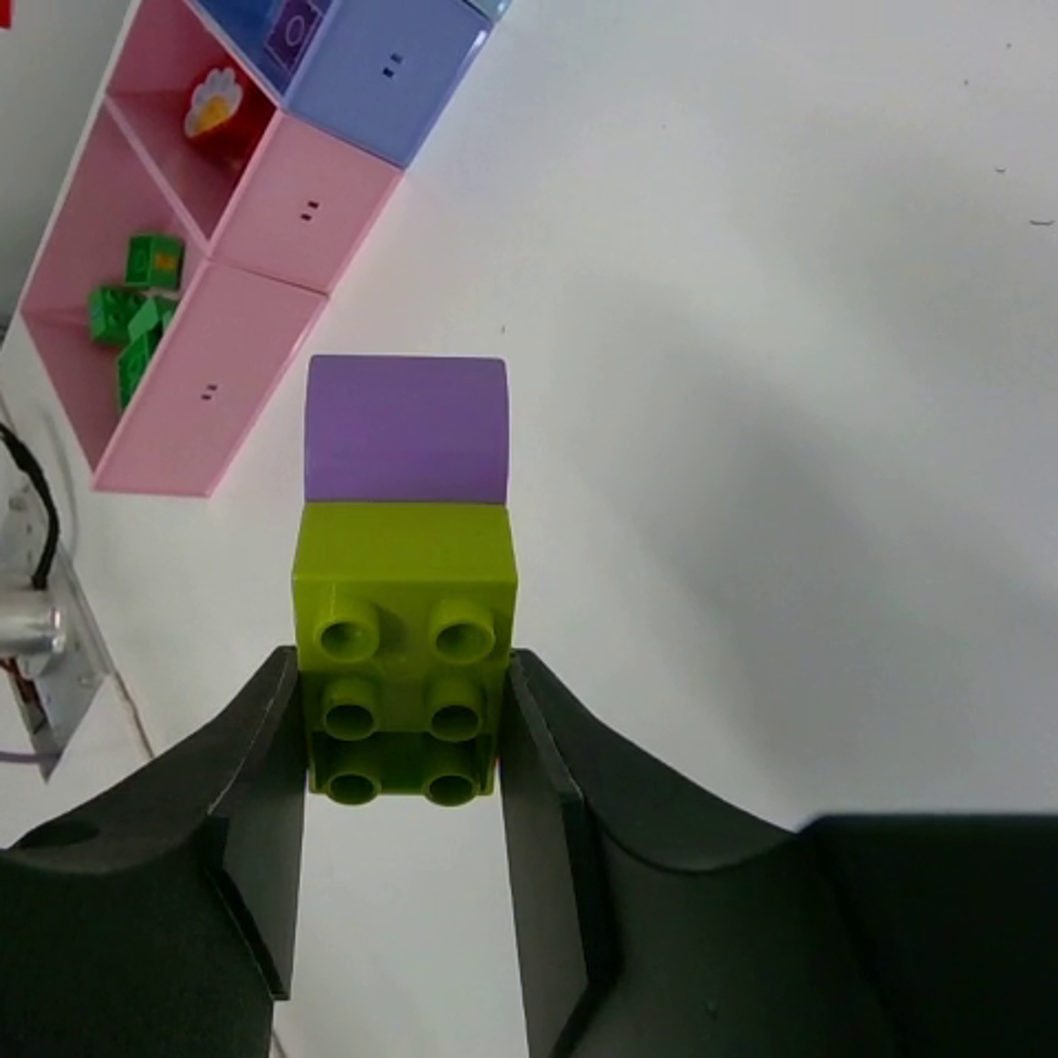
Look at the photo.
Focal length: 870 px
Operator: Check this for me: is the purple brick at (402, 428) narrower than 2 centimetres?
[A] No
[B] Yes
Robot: A
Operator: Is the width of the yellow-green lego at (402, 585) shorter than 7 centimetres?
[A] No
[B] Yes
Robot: B
